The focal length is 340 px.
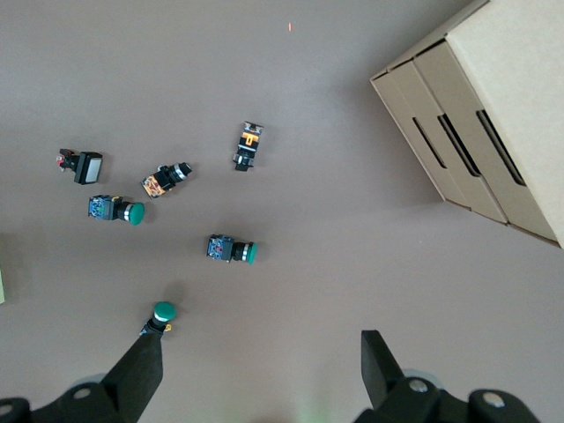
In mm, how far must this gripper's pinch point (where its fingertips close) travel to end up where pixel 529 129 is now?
308

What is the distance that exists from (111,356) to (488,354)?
721 millimetres

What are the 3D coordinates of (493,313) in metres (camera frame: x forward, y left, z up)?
(0.634, -0.392, -0.188)

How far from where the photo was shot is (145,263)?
595 millimetres

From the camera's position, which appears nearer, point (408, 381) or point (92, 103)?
point (408, 381)

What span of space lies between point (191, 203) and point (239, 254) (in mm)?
117

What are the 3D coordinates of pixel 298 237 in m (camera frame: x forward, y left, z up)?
(0.591, -0.024, -0.042)

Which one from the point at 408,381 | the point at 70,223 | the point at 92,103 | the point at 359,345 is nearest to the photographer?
the point at 408,381

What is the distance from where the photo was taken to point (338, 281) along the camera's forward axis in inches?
24.10

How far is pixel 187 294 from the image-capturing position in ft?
2.003

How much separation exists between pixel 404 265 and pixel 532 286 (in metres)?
0.248

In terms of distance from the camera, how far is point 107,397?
103 millimetres

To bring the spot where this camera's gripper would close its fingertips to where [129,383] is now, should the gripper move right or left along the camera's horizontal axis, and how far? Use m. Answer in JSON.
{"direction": "left", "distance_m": 0.043}

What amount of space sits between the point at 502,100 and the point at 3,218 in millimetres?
730

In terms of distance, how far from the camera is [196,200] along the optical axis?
0.572 m

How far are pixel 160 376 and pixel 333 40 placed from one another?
1.695ft

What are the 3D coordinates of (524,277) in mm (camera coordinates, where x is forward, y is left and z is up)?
(619, -441, -118)

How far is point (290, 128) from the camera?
0.549 m

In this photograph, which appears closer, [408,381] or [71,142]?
[408,381]

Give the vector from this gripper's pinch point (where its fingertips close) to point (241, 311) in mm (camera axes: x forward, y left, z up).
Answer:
(457, 68, -120)

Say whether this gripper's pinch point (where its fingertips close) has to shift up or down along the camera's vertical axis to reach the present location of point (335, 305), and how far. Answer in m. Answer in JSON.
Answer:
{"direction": "down", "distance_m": 0.109}

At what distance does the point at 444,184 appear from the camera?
1.750 ft

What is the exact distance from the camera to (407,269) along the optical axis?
2.000 feet

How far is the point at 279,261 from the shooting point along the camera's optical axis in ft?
1.970

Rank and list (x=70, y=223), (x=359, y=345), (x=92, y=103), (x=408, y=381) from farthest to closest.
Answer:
1. (x=359, y=345)
2. (x=70, y=223)
3. (x=92, y=103)
4. (x=408, y=381)

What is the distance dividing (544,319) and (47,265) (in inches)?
36.04

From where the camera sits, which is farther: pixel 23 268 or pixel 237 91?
pixel 23 268
